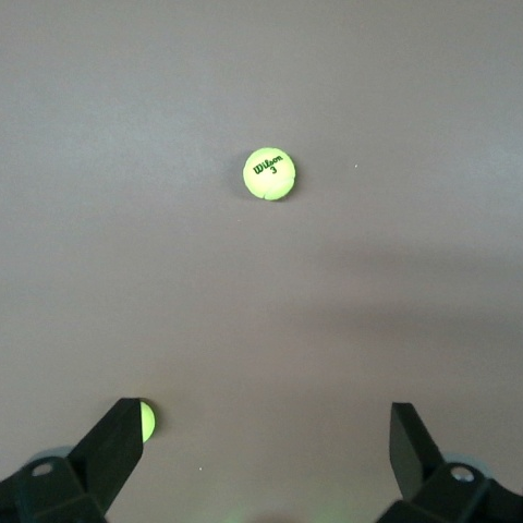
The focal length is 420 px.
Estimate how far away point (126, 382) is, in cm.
65.4
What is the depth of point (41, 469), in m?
0.107
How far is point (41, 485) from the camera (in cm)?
10.0
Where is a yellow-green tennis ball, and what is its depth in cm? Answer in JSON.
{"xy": [269, 169], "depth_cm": 54.1}
